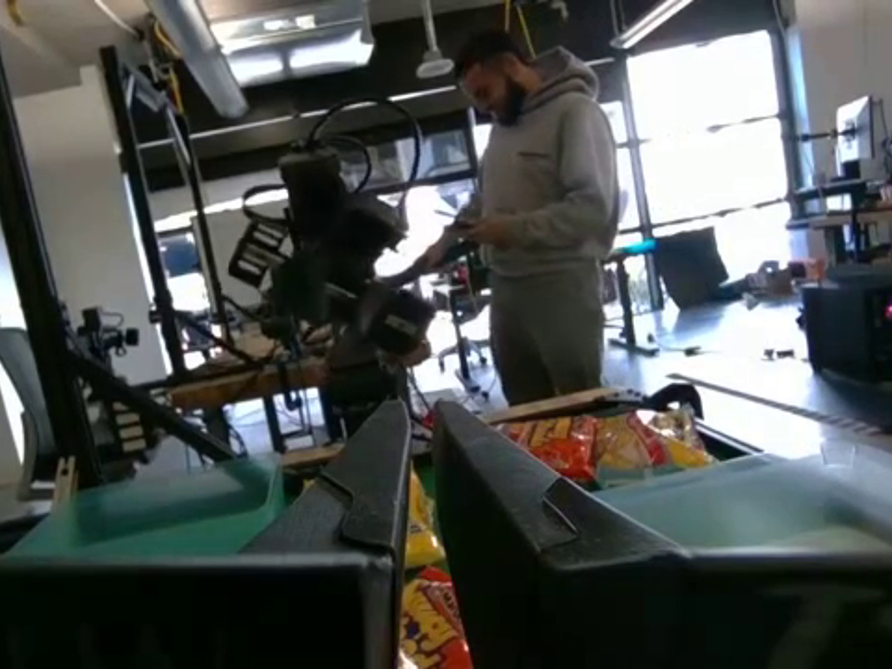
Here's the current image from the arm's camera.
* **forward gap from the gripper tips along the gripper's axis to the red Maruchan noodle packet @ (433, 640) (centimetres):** 17.4
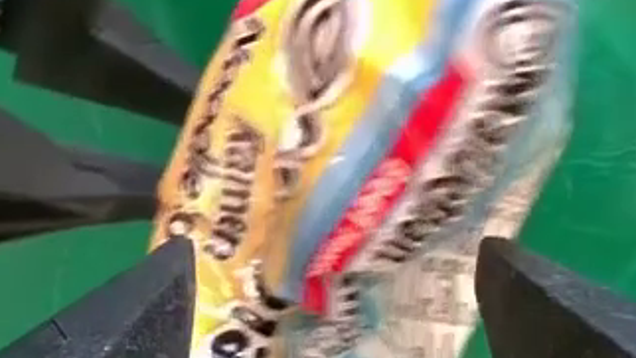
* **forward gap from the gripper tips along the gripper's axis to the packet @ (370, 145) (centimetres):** 0.7
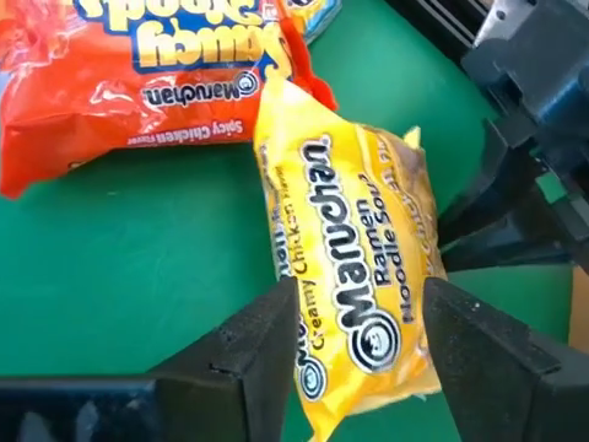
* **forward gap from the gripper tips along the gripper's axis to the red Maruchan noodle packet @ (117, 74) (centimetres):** 6.1
